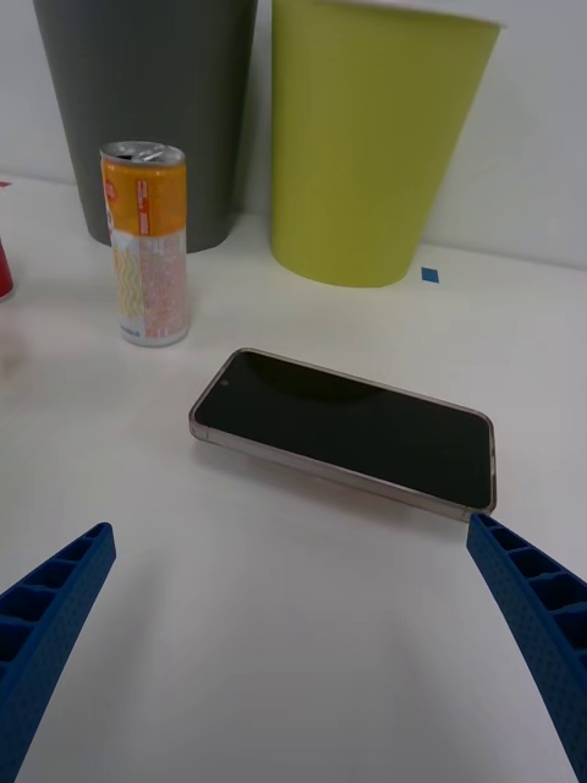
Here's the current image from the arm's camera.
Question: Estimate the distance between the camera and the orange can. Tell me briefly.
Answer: Maybe 29.1 cm.

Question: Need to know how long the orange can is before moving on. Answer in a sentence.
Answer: I make the orange can about 13.8 cm.

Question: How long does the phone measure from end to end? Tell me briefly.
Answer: Maybe 16.1 cm.

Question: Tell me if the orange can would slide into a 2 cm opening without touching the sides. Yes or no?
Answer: no

